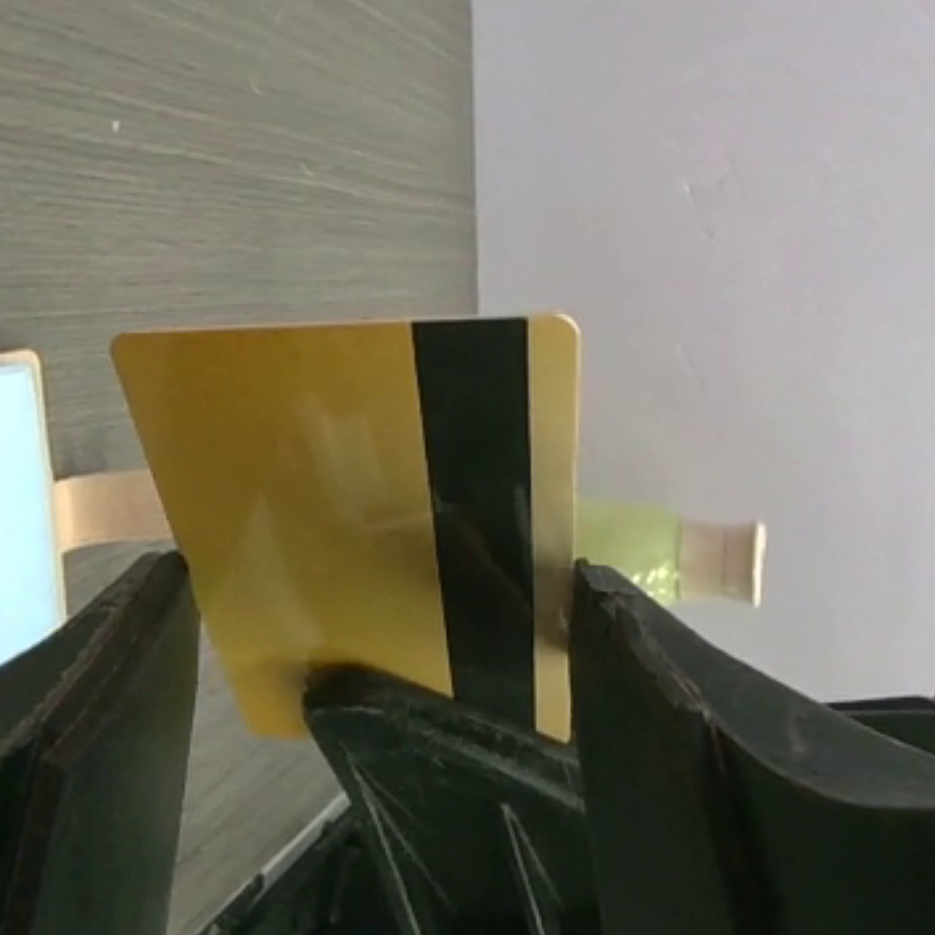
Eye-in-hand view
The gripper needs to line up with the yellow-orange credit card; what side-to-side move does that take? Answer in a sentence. The side-to-side move that centers the gripper on the yellow-orange credit card is 0.2 cm left.
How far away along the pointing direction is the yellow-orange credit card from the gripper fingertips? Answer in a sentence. For the fingertips to be even with the yellow-orange credit card, the arm must advance 0.6 cm.
